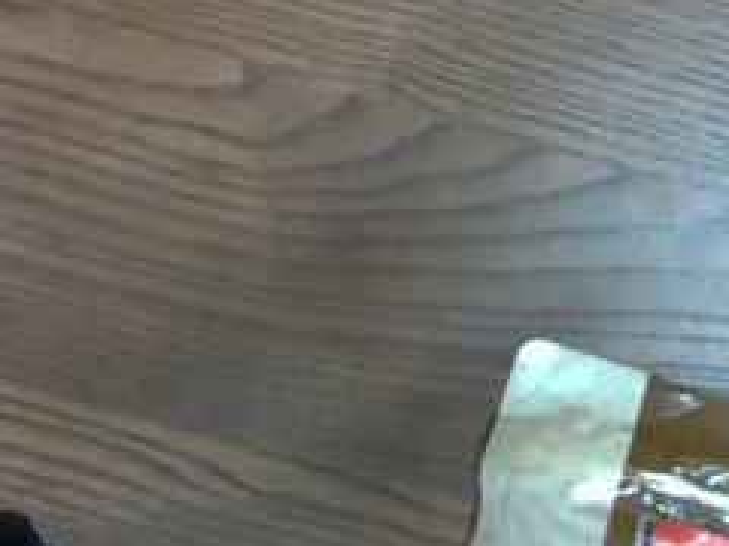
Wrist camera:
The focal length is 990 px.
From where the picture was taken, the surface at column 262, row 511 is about thirty-four centimetres away.
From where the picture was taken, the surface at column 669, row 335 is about thirty-two centimetres away.
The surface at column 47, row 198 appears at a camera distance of thirty-six centimetres.
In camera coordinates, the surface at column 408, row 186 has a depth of thirty-three centimetres.
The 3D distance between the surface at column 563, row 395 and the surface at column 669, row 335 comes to four centimetres.
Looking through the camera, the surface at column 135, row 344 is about thirty-five centimetres away.
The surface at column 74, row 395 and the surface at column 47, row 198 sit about seven centimetres from each other.
